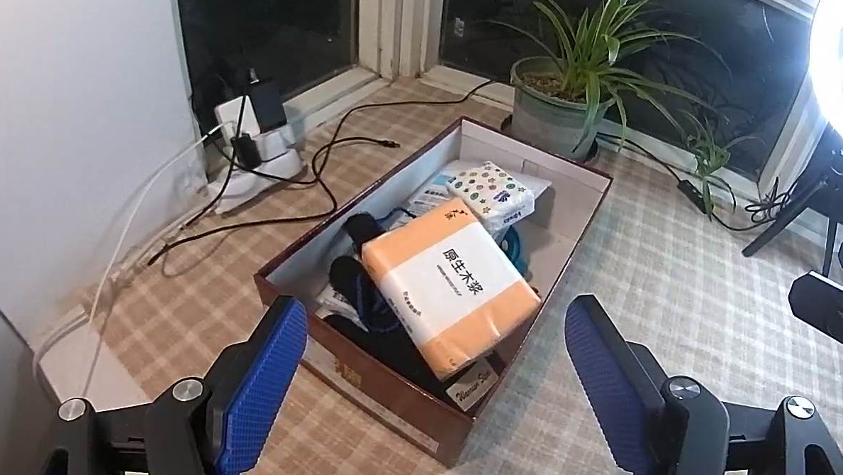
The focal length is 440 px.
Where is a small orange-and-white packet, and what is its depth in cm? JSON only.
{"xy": [446, 279], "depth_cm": 29.6}
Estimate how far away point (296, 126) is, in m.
0.627
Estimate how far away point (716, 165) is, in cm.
54.0
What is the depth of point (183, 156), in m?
0.439
